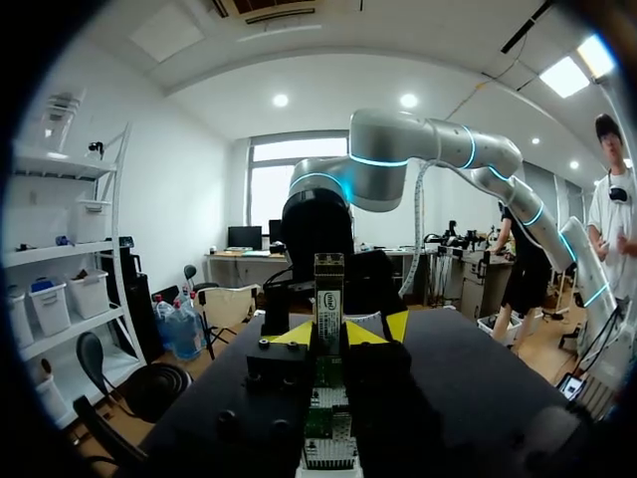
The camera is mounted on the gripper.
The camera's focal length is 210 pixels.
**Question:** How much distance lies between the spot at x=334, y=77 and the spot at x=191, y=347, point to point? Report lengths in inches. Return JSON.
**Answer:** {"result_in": 112.1}

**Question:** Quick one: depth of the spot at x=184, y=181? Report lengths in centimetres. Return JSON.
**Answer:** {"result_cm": 206.3}

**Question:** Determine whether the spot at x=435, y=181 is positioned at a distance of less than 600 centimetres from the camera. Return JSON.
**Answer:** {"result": true}

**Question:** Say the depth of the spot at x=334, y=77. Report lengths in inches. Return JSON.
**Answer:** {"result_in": 64.8}

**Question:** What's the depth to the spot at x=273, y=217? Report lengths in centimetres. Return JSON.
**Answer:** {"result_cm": 327.2}

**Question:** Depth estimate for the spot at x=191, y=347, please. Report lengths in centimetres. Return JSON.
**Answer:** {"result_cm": 131.1}

